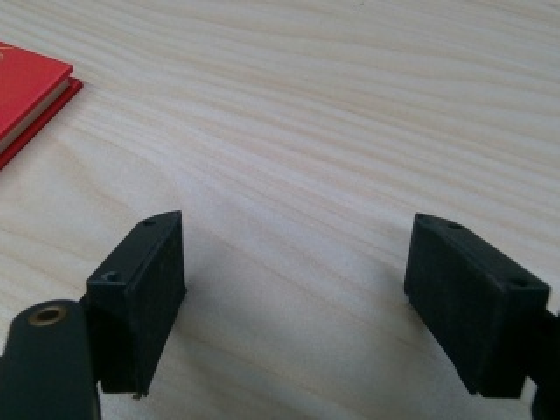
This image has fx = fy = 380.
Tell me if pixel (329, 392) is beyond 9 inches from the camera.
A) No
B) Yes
A

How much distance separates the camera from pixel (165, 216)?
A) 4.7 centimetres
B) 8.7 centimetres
B

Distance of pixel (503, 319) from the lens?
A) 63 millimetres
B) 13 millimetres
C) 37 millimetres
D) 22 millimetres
A

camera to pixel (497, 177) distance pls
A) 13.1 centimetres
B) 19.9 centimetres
A

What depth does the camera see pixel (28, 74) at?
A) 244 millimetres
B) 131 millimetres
B

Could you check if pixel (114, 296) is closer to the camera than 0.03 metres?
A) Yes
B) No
B

